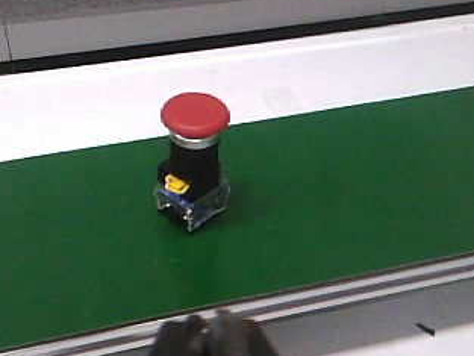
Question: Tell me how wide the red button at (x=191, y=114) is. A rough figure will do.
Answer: 4 cm

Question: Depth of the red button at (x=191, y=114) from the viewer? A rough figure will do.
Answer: About 40 cm.

